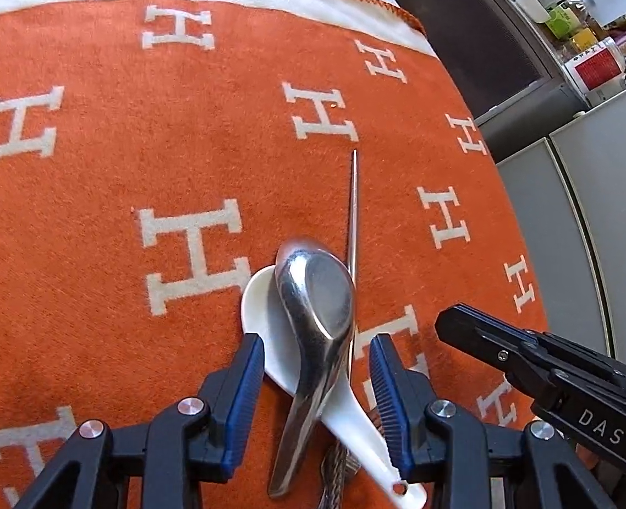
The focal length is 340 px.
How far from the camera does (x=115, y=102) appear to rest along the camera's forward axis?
0.443 ft

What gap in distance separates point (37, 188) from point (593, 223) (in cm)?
74.8

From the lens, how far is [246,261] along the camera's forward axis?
14.7 cm

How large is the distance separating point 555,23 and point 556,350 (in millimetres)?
902

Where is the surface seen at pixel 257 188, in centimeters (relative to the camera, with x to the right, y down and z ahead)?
(-2.7, -3.2, 16.1)

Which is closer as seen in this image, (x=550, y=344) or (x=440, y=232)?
(x=550, y=344)

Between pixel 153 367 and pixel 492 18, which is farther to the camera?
pixel 492 18

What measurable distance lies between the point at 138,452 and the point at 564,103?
0.777 meters

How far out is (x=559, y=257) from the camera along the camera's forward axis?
0.546 metres

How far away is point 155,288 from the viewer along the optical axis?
12.4 cm

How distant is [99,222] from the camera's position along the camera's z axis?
119mm

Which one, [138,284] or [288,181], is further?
[288,181]

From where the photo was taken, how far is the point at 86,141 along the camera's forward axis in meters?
0.124

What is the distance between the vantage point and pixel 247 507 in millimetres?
112

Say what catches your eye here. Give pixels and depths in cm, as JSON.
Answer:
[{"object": "orange blanket", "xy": [66, 227], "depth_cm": 11.1}]

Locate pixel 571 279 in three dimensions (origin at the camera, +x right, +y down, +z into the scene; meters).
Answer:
(0.513, 0.048, 0.528)

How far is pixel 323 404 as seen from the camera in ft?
0.414

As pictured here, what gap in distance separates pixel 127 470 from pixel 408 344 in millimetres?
153
